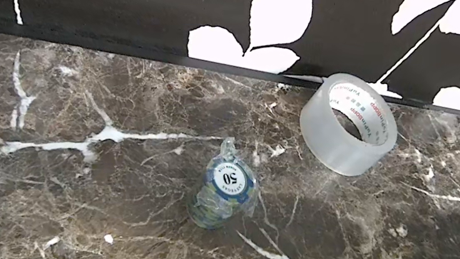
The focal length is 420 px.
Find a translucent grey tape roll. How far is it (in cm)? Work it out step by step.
Pixel: (343, 152)
Edges: (315, 93), (380, 158)
Apparent span = sqrt((380 - 315)^2 + (158 - 93)^2) = 92 px
True span: about 9.2 cm
Distance from the camera = focal length * true span / apparent span = 420 * 9.2 / 92 = 42.0 cm
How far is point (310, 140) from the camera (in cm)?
45.4
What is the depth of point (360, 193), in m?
0.46
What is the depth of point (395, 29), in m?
0.51
